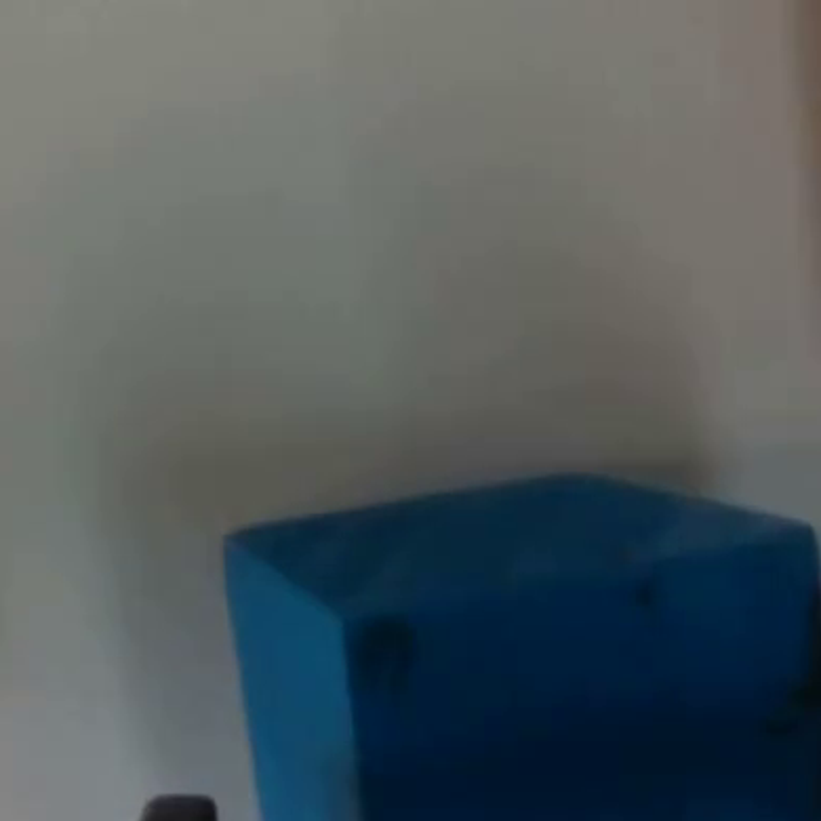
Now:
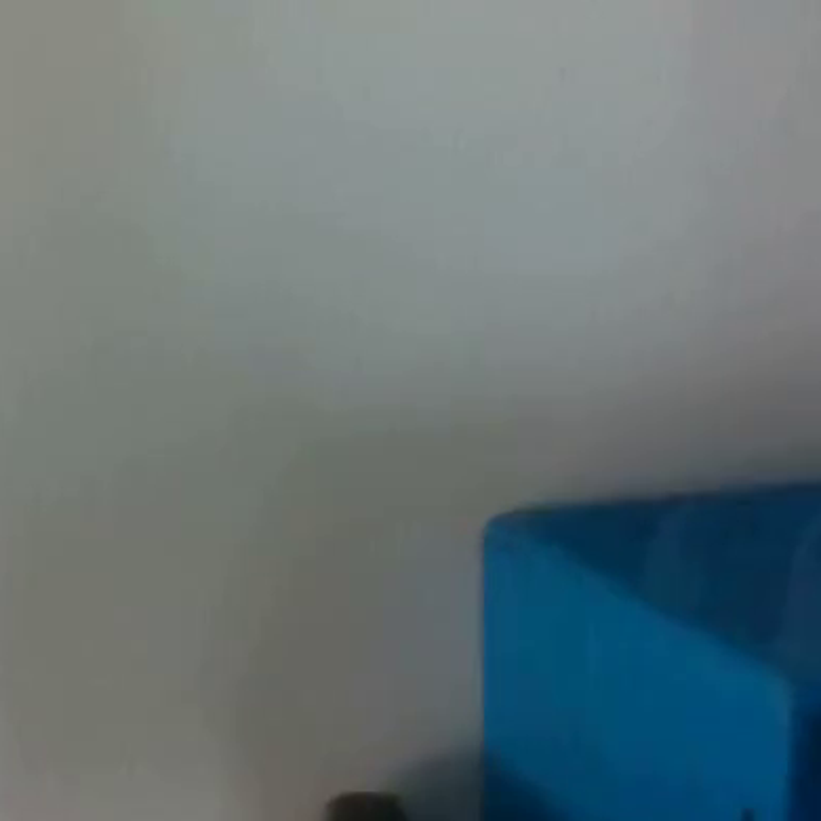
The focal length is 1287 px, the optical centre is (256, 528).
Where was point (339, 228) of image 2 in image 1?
[126, 295]
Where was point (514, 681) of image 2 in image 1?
[253, 629]
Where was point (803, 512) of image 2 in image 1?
[462, 508]
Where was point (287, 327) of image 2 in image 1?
[87, 366]
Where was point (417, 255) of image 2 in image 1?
[185, 316]
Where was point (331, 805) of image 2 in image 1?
on the gripper
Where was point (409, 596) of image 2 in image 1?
[182, 570]
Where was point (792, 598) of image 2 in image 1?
[413, 552]
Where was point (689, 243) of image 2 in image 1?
[386, 313]
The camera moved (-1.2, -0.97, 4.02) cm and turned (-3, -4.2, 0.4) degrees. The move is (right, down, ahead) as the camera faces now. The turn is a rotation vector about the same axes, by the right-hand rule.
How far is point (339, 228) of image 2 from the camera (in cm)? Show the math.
In image 1: (126, 295)
Lens distortion: small
Without the rotation = (126, 295) rotated by (3, 4.2, -0.4) degrees = (218, 227)
Disparity in x = 218 - 339 = -121 px
Pixels from centre = 218 - 256 = -38 px
Depth = (focal length · move right - pixels from centre · move ahead) / disparity = (1287 · (-1.2) - (-38) · 4.02) / (-121) = (-1544.4 - (-152.76)) / (-121) = -1391.64 / (-121) = 11.5 cm
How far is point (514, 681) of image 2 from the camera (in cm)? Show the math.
In image 1: (253, 629)
Lens distortion: small
Without the rotation = (253, 629) rotated by (3, 4.2, -0.4) degrees = (348, 561)
Disparity in x = 348 - 514 = -166 px
Pixels from centre = 348 - 256 = 92 px
Depth = (focal length · move right - pixels from centre · move ahead) / disparity = (1287 · (-1.2) - 92 · 4.02) / (-166) = (-1544.4 - 369.84) / (-166) = -1914.24 / (-166) = 11.5 cm
